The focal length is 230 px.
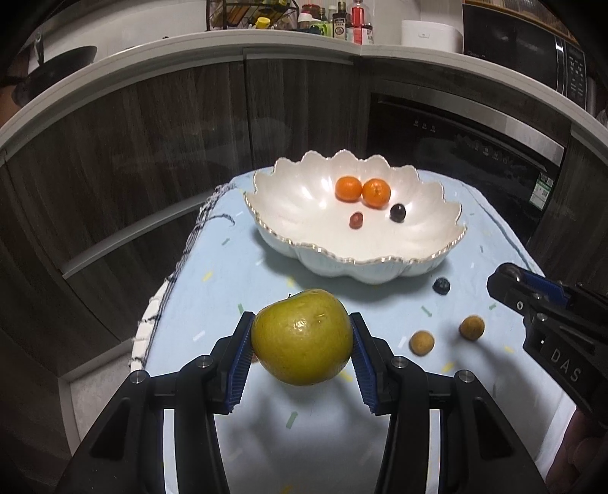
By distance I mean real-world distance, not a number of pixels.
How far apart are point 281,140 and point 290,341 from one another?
598 mm

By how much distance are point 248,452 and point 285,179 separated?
0.351m

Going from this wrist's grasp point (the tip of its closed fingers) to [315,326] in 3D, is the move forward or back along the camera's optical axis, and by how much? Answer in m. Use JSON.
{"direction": "back", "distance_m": 0.041}

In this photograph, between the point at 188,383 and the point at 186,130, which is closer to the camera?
the point at 188,383

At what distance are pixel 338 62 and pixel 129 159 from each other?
0.612 metres

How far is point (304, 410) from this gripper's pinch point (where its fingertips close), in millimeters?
88

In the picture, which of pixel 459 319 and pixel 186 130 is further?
pixel 186 130

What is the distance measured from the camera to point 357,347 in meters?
0.093

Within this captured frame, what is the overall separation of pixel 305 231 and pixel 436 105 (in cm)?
52.4

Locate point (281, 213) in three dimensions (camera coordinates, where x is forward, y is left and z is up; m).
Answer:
(0.325, 0.027, 0.064)

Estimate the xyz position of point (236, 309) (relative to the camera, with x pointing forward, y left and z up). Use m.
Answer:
(0.229, 0.066, -0.053)

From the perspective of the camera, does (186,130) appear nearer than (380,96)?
Yes

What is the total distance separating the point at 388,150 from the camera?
656mm

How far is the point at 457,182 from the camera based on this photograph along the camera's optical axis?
0.438m

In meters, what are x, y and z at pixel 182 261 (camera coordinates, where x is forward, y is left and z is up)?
(0.277, 0.153, -0.004)

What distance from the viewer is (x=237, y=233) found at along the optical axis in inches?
12.59

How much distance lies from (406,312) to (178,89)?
554 mm

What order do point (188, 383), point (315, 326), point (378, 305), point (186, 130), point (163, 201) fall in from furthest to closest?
point (163, 201) > point (186, 130) > point (378, 305) > point (315, 326) > point (188, 383)

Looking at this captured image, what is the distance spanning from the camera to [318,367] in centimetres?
8.5

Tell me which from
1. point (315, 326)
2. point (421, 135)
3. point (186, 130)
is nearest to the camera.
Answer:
point (315, 326)

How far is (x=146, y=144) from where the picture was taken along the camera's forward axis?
0.365 metres

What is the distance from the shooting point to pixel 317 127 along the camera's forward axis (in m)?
0.611

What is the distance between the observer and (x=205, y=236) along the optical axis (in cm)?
30.8

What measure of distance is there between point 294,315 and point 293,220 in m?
0.248

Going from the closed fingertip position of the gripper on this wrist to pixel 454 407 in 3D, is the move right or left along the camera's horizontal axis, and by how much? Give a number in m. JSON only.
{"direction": "right", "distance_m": 0.050}

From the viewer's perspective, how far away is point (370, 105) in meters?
0.608

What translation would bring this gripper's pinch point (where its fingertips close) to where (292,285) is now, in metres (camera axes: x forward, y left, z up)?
(0.123, 0.009, 0.006)
